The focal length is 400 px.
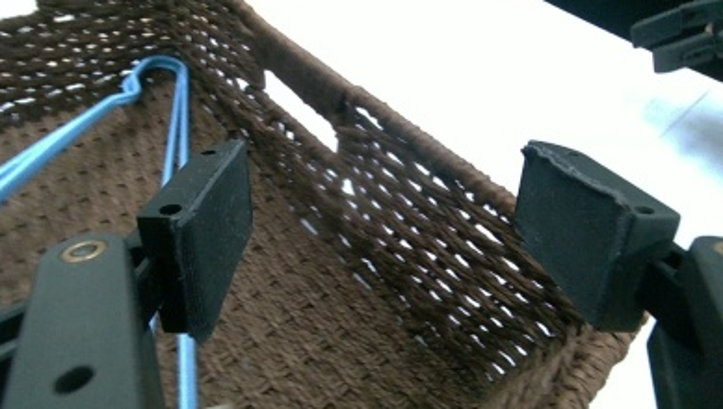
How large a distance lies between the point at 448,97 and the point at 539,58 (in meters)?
0.164

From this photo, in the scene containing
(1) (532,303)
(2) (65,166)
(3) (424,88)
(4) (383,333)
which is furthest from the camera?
(3) (424,88)

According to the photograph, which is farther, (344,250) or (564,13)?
(564,13)

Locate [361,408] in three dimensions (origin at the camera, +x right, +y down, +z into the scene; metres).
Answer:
(0.000, 0.104, 0.205)

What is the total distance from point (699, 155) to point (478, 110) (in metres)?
0.224

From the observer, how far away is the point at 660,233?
7.7 cm

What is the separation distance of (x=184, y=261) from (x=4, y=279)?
0.221 meters

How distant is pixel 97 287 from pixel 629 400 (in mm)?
275

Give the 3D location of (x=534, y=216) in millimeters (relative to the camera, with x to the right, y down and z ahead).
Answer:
(46, 3, 108)

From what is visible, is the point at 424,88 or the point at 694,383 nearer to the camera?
the point at 694,383

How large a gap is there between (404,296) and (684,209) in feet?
0.916

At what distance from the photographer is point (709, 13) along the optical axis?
377 mm

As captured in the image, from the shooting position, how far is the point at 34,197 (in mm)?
258

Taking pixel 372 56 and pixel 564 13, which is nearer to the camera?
pixel 372 56

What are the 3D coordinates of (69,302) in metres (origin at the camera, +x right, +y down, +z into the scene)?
(-0.044, 0.015, 0.060)

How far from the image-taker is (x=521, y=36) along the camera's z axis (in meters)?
0.517

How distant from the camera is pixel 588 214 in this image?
0.088m

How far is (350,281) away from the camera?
0.252m

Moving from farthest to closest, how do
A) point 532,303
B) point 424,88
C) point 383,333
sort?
point 424,88, point 383,333, point 532,303

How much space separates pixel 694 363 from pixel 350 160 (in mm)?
171

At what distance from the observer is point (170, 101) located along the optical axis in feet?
1.106

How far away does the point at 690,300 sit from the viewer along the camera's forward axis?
69mm

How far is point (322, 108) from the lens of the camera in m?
0.219
